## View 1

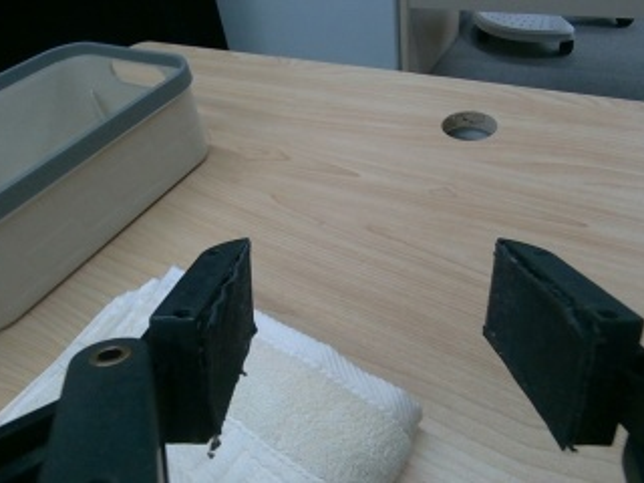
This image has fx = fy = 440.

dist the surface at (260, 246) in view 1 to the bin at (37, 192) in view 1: 150mm
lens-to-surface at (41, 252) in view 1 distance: 307mm
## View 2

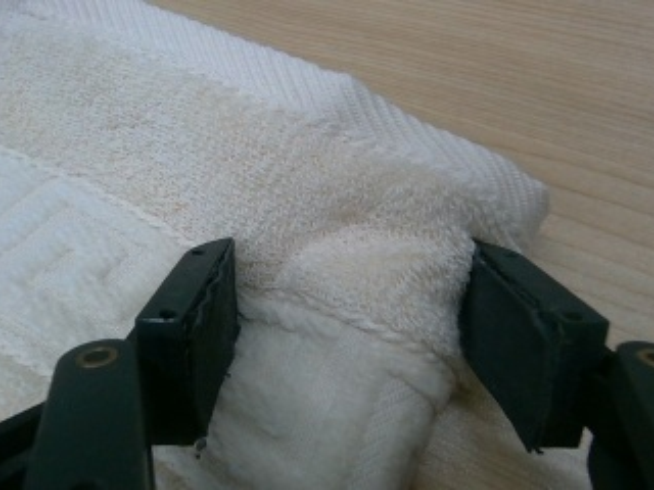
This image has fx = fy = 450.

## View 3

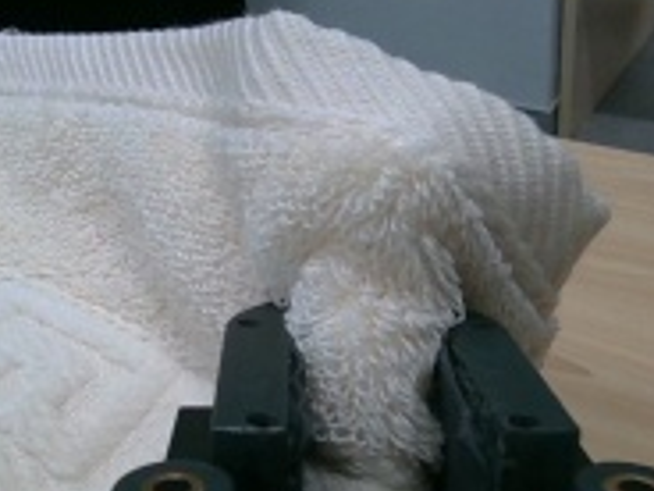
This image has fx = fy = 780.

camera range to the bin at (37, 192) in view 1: 287mm
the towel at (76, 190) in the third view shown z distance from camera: 151mm
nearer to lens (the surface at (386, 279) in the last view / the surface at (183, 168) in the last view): The surface at (386, 279) in the last view
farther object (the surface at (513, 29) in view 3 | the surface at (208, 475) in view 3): The surface at (513, 29) in view 3
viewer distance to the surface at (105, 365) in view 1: 63mm
